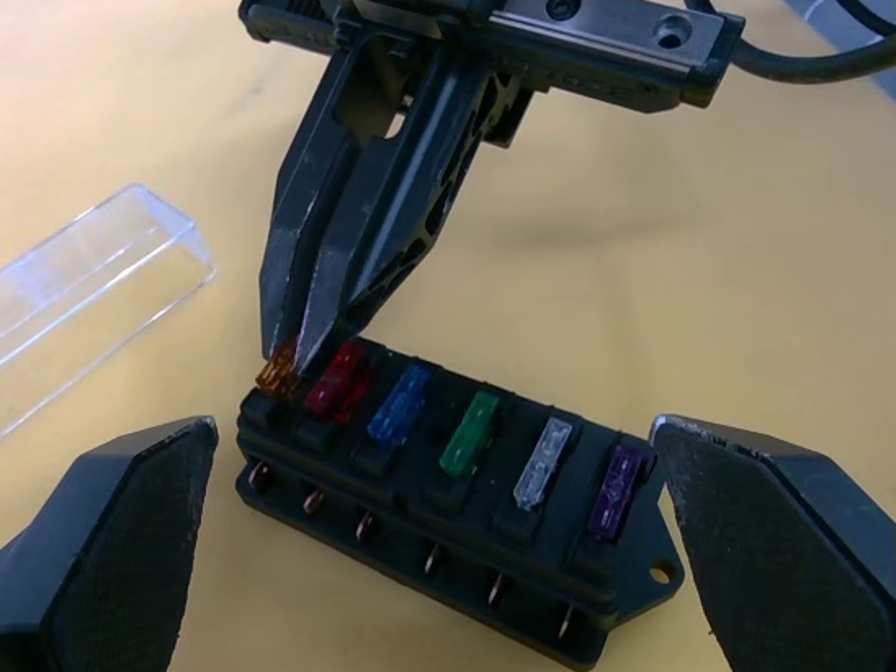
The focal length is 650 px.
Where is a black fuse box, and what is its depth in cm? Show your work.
Location: (527, 573)
Opposite edges: (414, 588), (512, 392)
Size in the image = √((512 − 414)² + (588 − 392)²) = 219 px
True size ≈ 5.2 cm
Depth = focal length × true size / size in the image = 650 × 5.2 / 219 = 15.4 cm
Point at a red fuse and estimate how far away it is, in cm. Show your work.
Location: (342, 386)
Opposite edges: (321, 418), (363, 350)
Size in the image = √((363 − 321)² + (418 − 350)²) = 80 px
True size ≈ 2.0 cm
Depth = focal length × true size / size in the image = 650 × 2.0 / 80 = 16.2 cm
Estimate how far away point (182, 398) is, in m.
0.191
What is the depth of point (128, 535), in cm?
7.0
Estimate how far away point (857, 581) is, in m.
0.061
